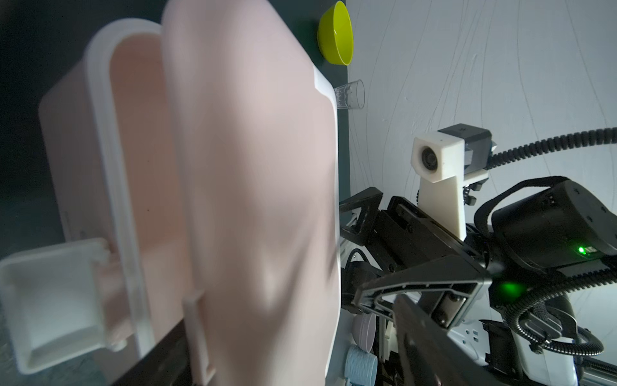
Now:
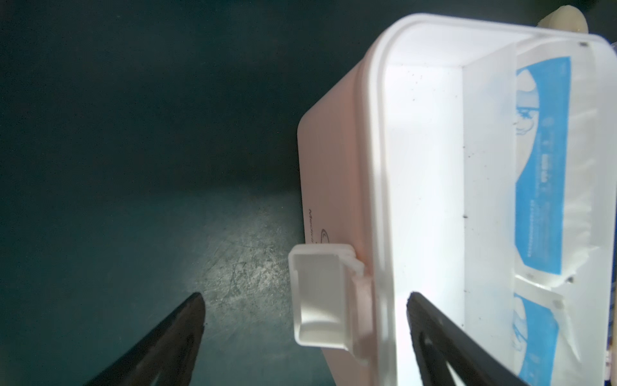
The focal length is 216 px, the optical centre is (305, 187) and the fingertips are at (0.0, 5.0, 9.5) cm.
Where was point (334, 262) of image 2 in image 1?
[77, 260]
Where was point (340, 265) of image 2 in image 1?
[85, 261]
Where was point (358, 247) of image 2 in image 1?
[111, 238]
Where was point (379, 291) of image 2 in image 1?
[125, 271]
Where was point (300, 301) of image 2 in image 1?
[25, 322]
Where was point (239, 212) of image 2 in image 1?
out of view
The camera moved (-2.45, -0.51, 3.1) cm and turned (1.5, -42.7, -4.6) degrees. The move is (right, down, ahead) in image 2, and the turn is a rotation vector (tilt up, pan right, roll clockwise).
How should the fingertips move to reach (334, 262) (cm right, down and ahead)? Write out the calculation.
In image 1: (77, 260)
Lens distortion: small
With the camera's turn undone = (77, 260) rotated by (-1.5, 42.7, 4.6) degrees = (287, 235)
Shift in x = 287 − 334 = -47 px
Pixels from centre = 287 − 305 = -18 px
Depth = (focal length × move right − pixels from centre × move ahead) ÷ shift = (216 × (-2.45) − (-18) × 3.1) ÷ (-47) = (-529.2 − (-55.8)) ÷ (-47) = -473.4 ÷ (-47) = 10.1 cm
Right of the camera ≈ 1.4 cm
Down from the camera ≈ 3.3 cm
Offset = (right, down, depth) − fingertips = (1.4, 3.3, 10.1) − (0.0, 5.0, 9.5) = (1.4, -1.7, 0.6) cm
Is that point where the fingertips would close? maybe
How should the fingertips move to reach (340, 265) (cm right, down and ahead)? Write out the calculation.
In image 1: (85, 261)
Lens distortion: small
With the camera's turn undone = (85, 261) rotated by (-1.5, 42.7, 4.6) degrees = (290, 237)
Shift in x = 290 − 340 = -50 px
Pixels from centre = 290 − 305 = -15 px
Depth = (focal length × move right − pixels from centre × move ahead) ÷ shift = (216 × (-2.45) − (-15) × 3.1) ÷ (-50) = (-529.2 − (-46.5)) ÷ (-50) = -482.7 ÷ (-50) = 9.7 cm
Right of the camera ≈ 1.6 cm
Down from the camera ≈ 3.2 cm
Offset = (right, down, depth) − fingertips = (1.6, 3.2, 9.7) − (0.0, 5.0, 9.5) = (1.6, -1.8, 0.2) cm
Is that point where the fingertips would close? maybe
